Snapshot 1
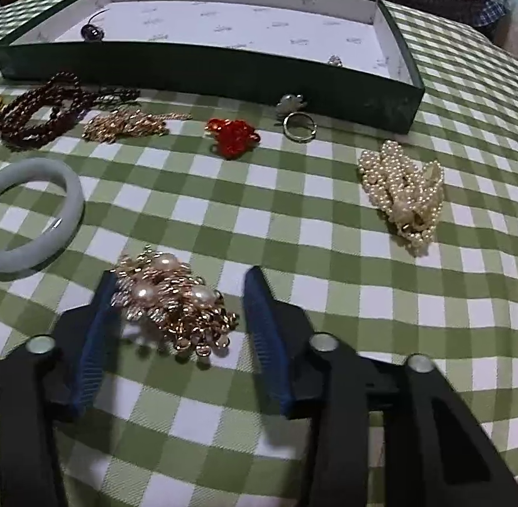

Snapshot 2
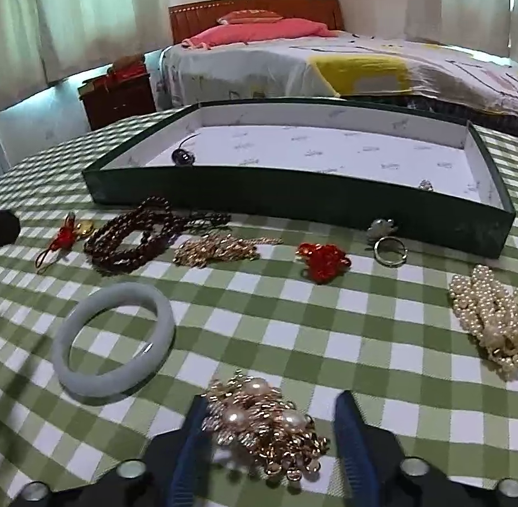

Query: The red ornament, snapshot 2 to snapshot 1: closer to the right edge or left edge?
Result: left edge
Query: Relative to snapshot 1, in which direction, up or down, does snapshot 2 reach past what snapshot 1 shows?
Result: up
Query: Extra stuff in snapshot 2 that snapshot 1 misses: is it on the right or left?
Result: left
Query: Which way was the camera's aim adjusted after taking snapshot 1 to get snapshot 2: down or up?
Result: up
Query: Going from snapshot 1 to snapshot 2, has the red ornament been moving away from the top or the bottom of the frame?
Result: the top
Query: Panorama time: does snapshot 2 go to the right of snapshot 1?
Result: no
